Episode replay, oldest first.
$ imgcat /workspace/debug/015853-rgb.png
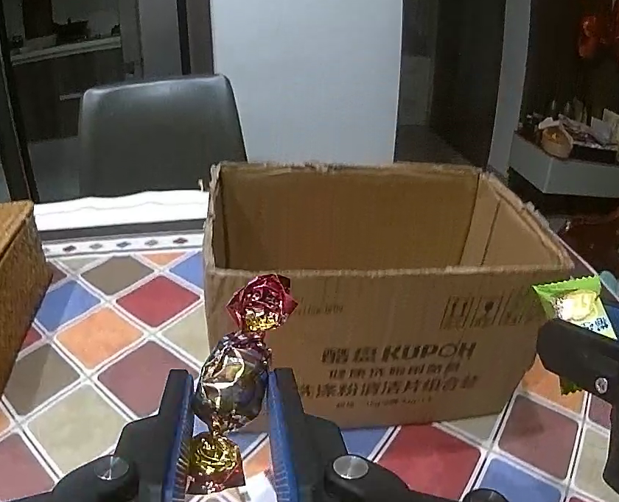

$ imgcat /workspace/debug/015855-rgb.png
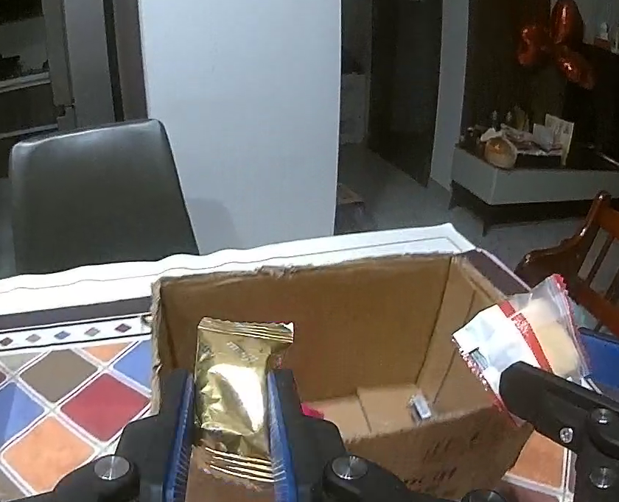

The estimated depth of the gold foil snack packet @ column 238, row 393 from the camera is 0.11 m.
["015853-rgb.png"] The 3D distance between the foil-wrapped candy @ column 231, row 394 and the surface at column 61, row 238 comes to 0.53 m.
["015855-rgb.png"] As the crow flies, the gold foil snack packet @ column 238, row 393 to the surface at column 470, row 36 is 2.59 m.
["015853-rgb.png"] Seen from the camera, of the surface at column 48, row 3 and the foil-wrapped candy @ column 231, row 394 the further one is the surface at column 48, row 3.
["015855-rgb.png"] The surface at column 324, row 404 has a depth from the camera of 0.39 m.
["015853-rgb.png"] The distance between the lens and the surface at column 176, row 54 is 1.33 m.
